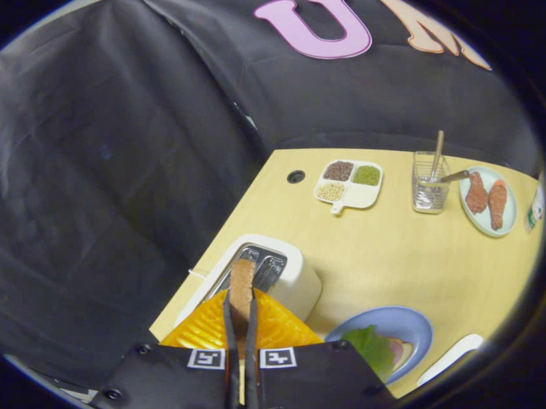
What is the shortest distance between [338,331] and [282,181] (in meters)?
0.481

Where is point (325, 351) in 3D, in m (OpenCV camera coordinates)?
(0.025, 0.067, 0.063)

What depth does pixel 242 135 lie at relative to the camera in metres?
0.789

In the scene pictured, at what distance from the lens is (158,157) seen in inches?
22.75

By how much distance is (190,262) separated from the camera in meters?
0.693

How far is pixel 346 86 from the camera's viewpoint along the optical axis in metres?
0.509

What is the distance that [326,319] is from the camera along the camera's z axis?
30.4 centimetres

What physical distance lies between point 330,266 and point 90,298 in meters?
0.700

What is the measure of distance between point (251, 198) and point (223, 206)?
0.204m

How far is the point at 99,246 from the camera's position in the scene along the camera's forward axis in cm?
44.1

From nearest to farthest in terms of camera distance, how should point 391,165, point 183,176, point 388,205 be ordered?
point 388,205 < point 391,165 < point 183,176

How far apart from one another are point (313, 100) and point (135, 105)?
57.0 centimetres

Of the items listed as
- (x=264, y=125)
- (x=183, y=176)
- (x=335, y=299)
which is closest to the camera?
(x=335, y=299)

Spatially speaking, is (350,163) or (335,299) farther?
(350,163)

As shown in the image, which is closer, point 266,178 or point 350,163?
point 350,163

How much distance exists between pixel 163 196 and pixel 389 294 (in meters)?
0.668

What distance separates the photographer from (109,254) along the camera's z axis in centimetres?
46.6

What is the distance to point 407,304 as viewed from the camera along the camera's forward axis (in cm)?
26.0

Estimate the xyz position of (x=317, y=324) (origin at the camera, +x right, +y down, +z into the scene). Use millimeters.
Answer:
(86, 235, 302)

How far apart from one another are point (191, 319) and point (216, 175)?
0.708m

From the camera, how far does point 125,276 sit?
1.656ft

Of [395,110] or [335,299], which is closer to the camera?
[335,299]

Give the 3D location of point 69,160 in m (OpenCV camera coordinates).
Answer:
(-0.534, -0.148, 0.351)
